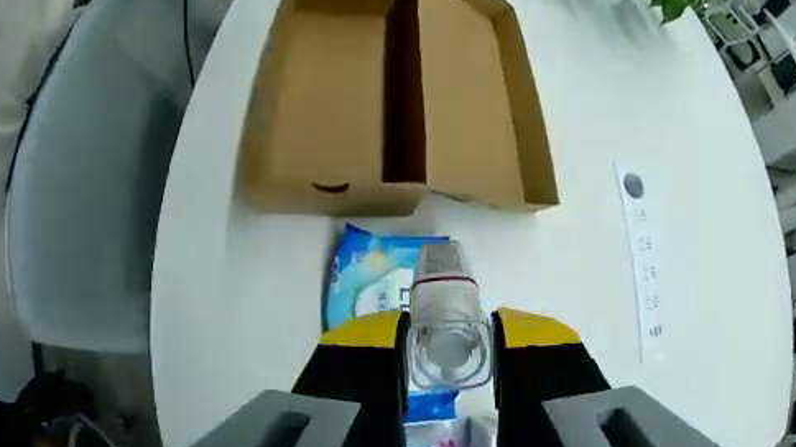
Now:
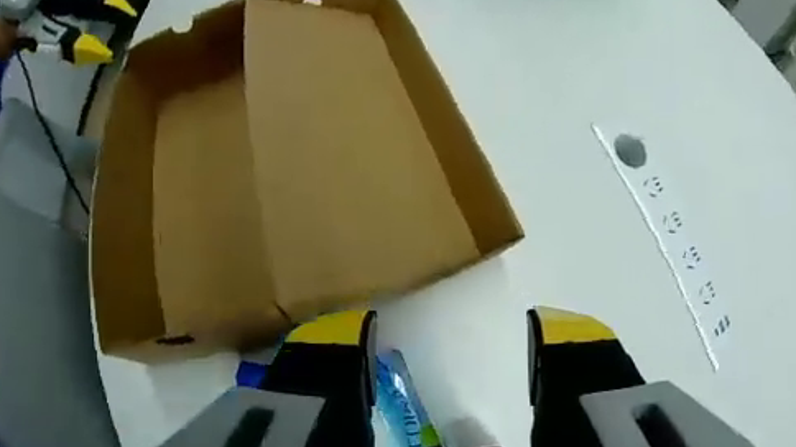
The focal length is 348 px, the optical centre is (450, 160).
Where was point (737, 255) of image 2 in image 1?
[682, 289]
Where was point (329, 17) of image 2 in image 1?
[464, 8]
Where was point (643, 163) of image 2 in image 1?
[640, 197]
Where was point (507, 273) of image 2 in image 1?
[535, 224]
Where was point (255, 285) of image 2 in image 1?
[361, 177]
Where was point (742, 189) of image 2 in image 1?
[701, 247]
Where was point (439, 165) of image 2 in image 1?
[514, 143]
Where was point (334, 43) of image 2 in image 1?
[469, 33]
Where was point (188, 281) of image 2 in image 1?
[298, 158]
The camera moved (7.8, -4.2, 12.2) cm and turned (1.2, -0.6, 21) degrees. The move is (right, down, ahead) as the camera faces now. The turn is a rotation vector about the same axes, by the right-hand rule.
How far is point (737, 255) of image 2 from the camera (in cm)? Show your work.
Match in image 1: (682, 289)
Lens distortion: too large to triangulate
Depth by eye ≈ 27.2 cm
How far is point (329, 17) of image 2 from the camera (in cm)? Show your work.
Match in image 1: (464, 8)
Lens distortion: too large to triangulate
Depth by eye ≈ 31.7 cm
